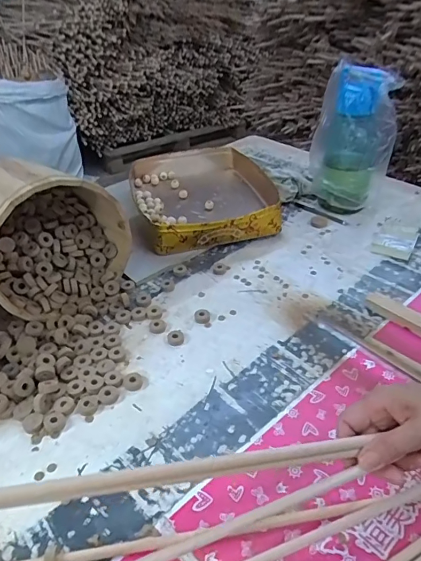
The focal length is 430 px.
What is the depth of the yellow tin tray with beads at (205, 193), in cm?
98.0
